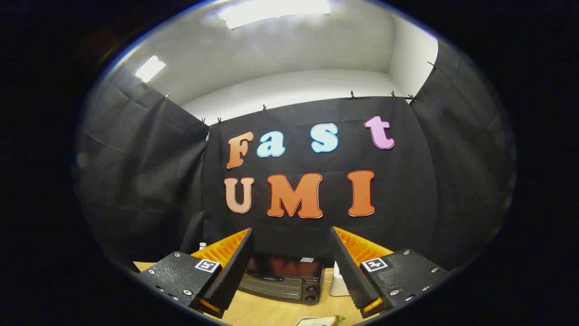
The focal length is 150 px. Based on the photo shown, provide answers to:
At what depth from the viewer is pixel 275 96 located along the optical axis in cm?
196.7

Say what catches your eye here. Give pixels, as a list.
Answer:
- tabletop (267, 312)

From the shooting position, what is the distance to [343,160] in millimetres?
859

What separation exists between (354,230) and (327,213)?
0.638 feet

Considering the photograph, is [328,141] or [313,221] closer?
[313,221]

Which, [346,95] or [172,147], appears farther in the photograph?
[346,95]

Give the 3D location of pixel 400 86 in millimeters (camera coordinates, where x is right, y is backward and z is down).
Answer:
(1756, -1569, -1558)

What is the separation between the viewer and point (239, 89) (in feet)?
7.443

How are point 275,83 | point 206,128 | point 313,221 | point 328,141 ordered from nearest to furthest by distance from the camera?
1. point 313,221
2. point 328,141
3. point 206,128
4. point 275,83

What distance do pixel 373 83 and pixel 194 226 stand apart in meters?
3.026

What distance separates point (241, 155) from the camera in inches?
43.49

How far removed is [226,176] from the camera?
107.9 cm

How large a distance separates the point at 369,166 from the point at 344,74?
2161 millimetres

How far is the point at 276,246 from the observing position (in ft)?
2.606

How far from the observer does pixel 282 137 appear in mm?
1045

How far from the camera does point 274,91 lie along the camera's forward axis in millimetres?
2016

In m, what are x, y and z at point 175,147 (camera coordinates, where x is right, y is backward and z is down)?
(-0.999, -0.943, -0.210)

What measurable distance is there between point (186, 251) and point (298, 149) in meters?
1.294
